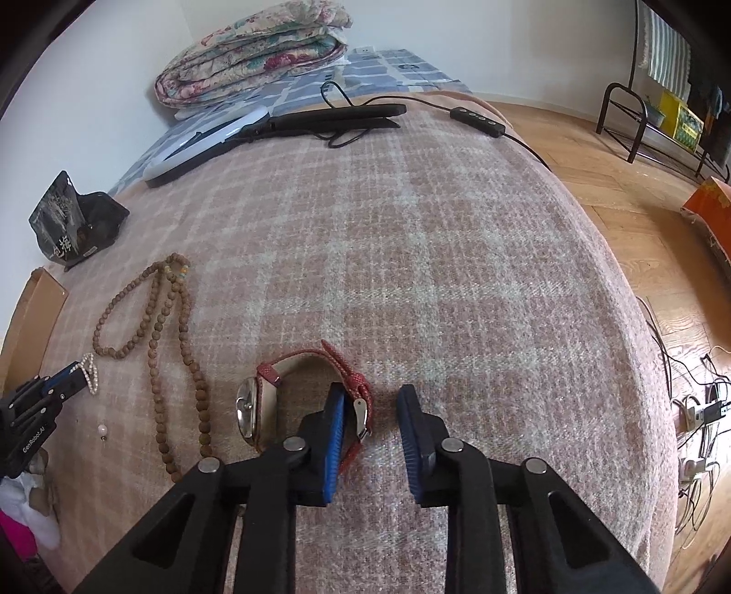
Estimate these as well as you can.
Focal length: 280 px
Comparing the surface at (187,249) and the surface at (348,405), the more distant object is the surface at (187,249).
The surface at (237,238) is at a depth of 19.5cm.
The surface at (488,167) and the surface at (379,372) differ in depth, and the closer of them is the surface at (379,372).
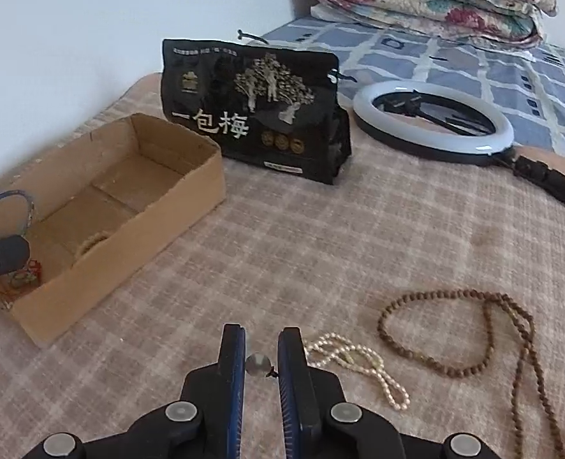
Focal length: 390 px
Comparing the surface at (412,166) and the surface at (451,305), the more distant object is the surface at (412,166).
The surface at (308,342) is at a depth of 28.3cm.
The surface at (378,239) and the surface at (113,458) differ in depth, and the closer of them is the surface at (113,458).
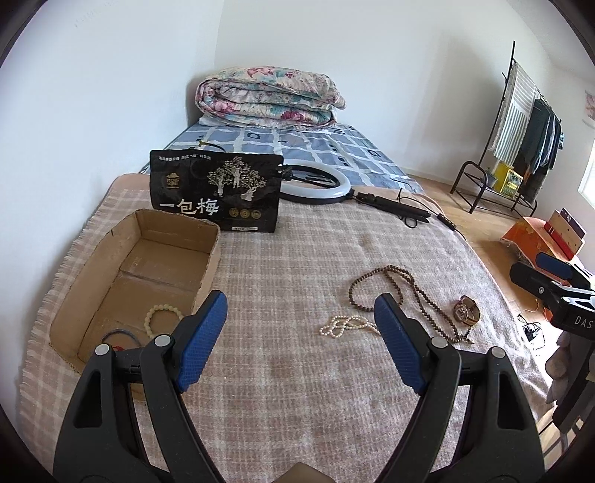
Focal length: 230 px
Comparing the surface at (479,145) and the surface at (364,269), the more distant object is the surface at (479,145).
The surface at (123,103) is at a depth of 39.2cm.
The surface at (303,143) and the surface at (327,186) differ in depth, and the closer of them is the surface at (327,186).
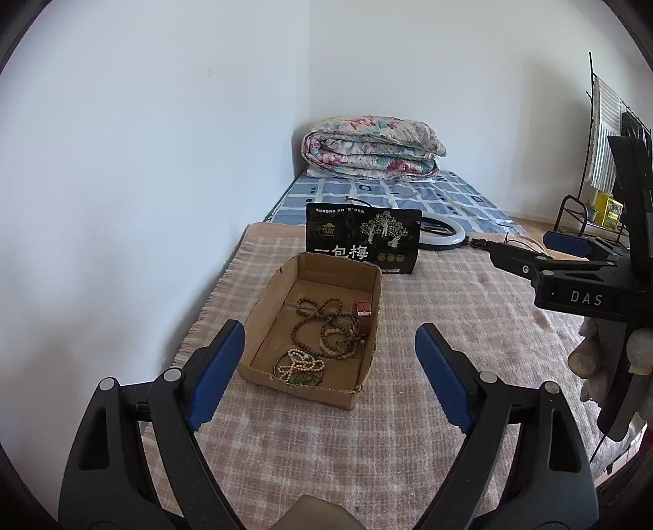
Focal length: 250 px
Comparing the surface at (480,281) and the surface at (314,191), the more distant object is the surface at (314,191).
The surface at (468,67) is at a depth of 116.0cm.
The surface at (236,305) and the surface at (255,332) differ in depth, and the closer of them is the surface at (255,332).
